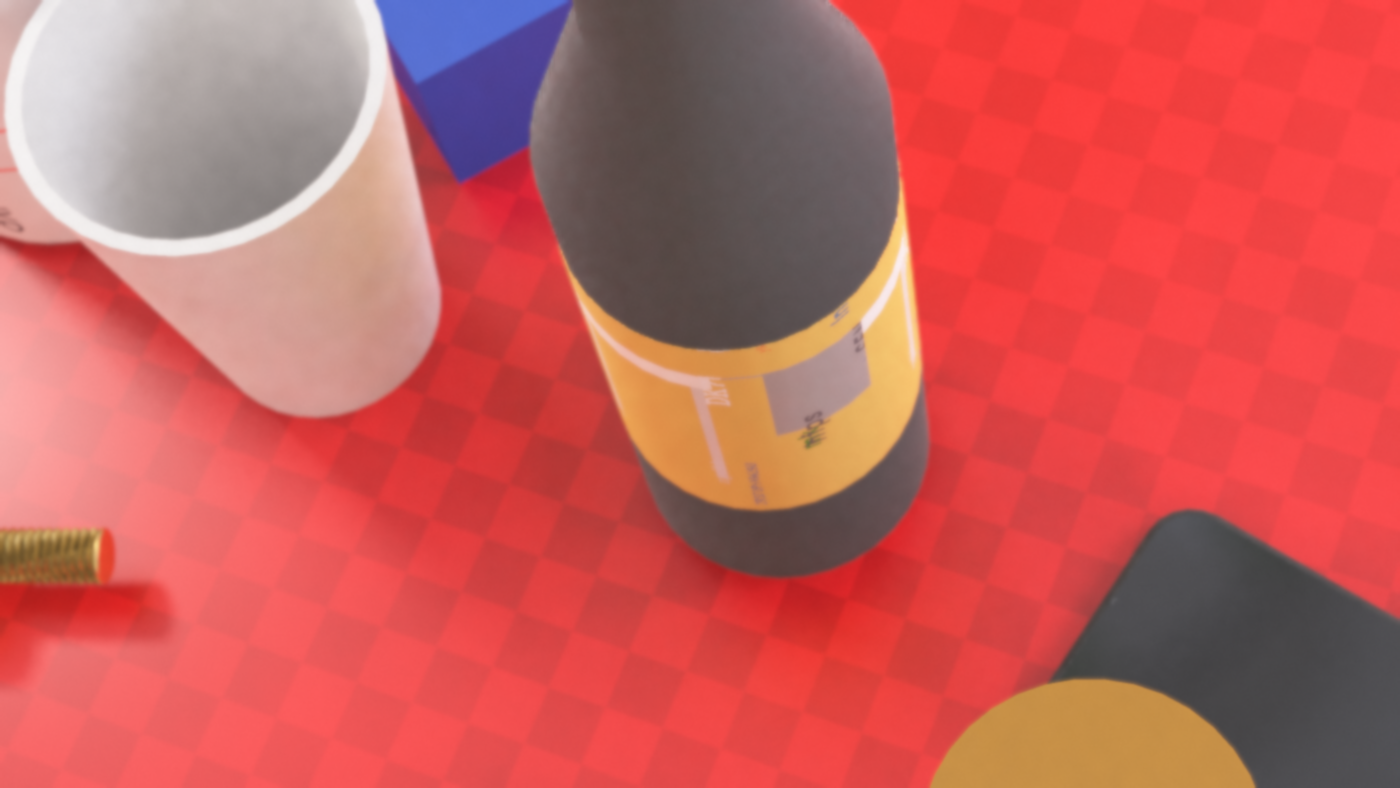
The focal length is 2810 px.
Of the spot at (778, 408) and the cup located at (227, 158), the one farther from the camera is the cup located at (227, 158).
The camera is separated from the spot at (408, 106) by 62.9 centimeters.
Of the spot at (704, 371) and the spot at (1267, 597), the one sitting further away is the spot at (1267, 597).
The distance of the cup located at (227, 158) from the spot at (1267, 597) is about 23.3 centimeters.
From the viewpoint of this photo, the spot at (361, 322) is 56.2 centimeters away.
